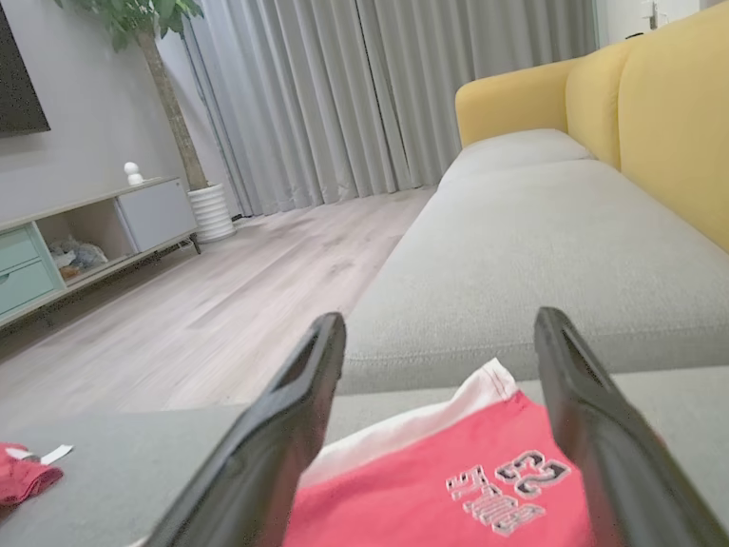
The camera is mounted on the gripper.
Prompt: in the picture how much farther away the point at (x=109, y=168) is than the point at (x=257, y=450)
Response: 3039 mm.

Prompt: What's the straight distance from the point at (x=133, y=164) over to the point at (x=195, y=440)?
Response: 3055 mm.

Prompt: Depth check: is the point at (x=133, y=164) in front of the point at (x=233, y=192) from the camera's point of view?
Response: Yes.

